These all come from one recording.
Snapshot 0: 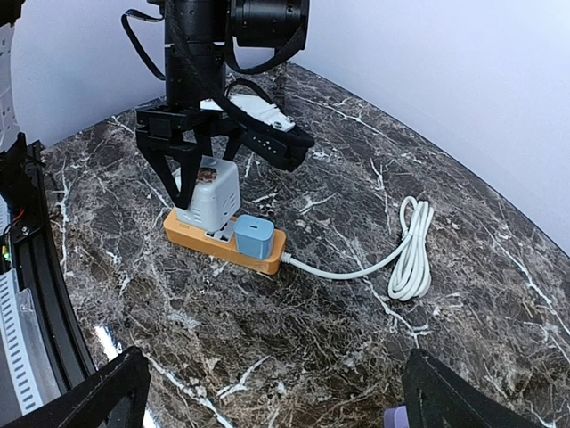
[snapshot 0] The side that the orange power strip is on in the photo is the left.
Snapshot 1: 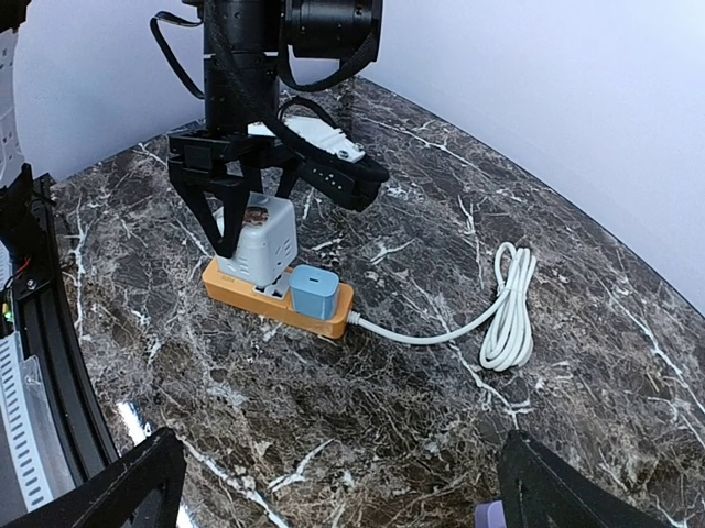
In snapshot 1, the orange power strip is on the left.
